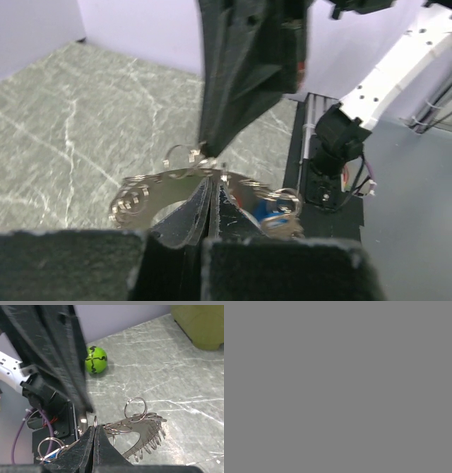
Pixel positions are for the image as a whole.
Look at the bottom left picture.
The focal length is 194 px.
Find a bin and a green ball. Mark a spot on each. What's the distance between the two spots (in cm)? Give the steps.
Bin: pixel (216, 318), depth ~ 43.7 cm
Green ball: pixel (97, 359), depth ~ 55.3 cm
Gap across the image ~ 28.4 cm
Depth gap = 55.3 - 43.7 = 11.6 cm
Total distance = sqrt(gap across the image**2 + depth gap**2) = sqrt(28.4**2 + 11.6**2) = 30.7 cm
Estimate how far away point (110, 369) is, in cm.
60.7
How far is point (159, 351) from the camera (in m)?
0.585
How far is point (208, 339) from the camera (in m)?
0.496
